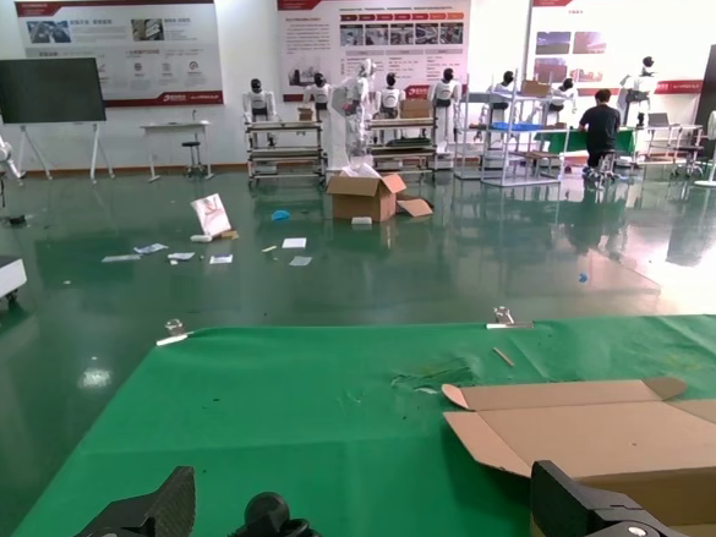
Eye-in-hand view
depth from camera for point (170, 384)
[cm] The depth of point (170, 384) is 66.1 cm.
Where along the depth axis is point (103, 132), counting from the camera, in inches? Point (103, 132) is at a depth of 224.1 in.
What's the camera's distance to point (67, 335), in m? From the viewpoint of this photo, point (67, 335) is 2.242 m away.
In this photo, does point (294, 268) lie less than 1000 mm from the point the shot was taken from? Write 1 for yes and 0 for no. 0
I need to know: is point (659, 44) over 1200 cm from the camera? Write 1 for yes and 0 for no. 0
